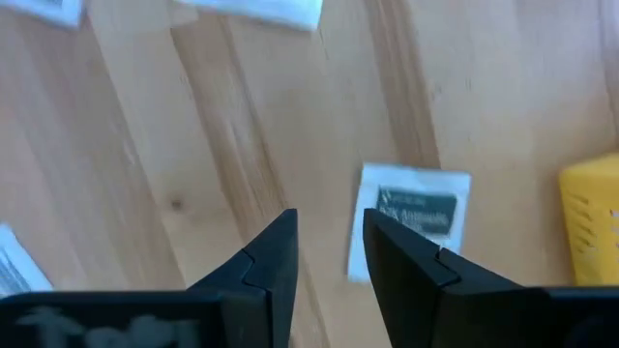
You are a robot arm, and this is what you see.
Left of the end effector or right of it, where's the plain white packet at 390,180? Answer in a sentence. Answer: In this image, the plain white packet at 390,180 sits on the gripper's right.
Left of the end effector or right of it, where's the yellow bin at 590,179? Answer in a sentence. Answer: In this image, the yellow bin at 590,179 sits on the gripper's right.
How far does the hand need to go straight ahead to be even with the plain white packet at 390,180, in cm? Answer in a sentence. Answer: Ignoring sideways offset, the plain white packet at 390,180 is ahead of the fingertips along the gripper's axis by 3.8 cm.
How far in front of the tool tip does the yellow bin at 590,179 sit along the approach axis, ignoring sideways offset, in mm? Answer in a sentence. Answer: For the fingertips to be even with the yellow bin at 590,179, the arm must advance 21 mm.
